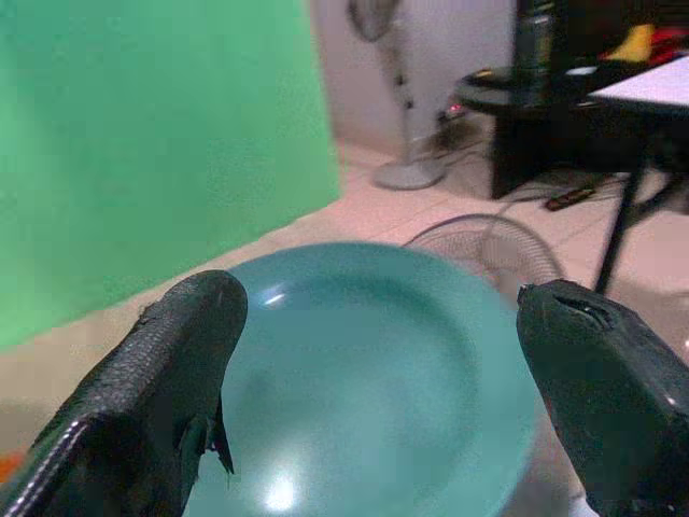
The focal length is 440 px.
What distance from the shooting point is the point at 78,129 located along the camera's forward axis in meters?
0.291

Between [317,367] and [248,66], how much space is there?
0.752 ft

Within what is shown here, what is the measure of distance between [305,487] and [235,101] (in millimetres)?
271

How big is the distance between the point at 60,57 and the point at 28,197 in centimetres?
9.3

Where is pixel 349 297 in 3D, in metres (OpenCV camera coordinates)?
(0.000, 0.024, 0.290)

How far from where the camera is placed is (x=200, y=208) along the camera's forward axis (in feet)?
1.164

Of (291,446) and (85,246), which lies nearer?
(291,446)

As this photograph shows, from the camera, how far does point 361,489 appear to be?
7.70 inches

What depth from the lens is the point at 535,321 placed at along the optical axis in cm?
9.5

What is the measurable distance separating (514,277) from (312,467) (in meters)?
0.682

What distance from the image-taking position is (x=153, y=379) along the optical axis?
63 millimetres

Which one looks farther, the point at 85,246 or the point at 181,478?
the point at 85,246

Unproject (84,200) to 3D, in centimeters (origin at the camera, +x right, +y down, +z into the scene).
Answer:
(-18.8, -4.3, 31.0)

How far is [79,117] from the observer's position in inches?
11.38

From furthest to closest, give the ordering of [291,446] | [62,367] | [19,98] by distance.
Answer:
1. [62,367]
2. [19,98]
3. [291,446]

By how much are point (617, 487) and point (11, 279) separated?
366mm

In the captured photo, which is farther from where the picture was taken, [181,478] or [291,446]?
[291,446]

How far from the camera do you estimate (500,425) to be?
0.650 ft

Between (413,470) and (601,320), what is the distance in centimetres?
14.8

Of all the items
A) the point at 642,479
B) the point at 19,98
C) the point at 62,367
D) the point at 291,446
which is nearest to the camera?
the point at 642,479

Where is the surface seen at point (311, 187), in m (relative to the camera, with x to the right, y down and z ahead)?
(-0.035, -0.067, 0.402)

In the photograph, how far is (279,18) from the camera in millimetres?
329

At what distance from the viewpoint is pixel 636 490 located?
65mm
